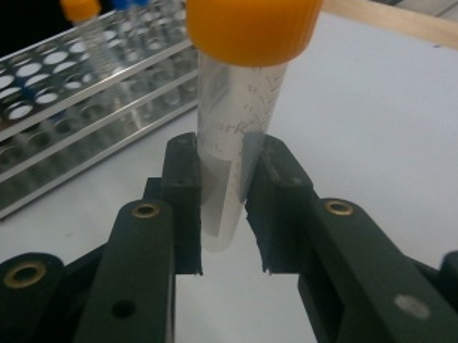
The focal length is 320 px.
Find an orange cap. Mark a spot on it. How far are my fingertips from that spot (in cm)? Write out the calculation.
Where the fingertips would meet: pixel (224, 188), depth: about 11.2 cm
Orange cap: pixel (251, 21), depth: about 4.8 cm
Ahead = object depth - fingertip depth = 4.8 - 11.2 = -6.4 cm
Right of the fingertips: about -0.1 cm
Down from the fingertips: about -3.0 cm
Distance = sqrt(ahead^2 + right^2 + down^2) = sqrt((-6.4)^2 + (-0.1)^2 + (-3.0)^2) = 7.1 cm
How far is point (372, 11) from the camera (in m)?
0.44
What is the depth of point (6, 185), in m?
0.25
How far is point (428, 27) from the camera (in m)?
0.39
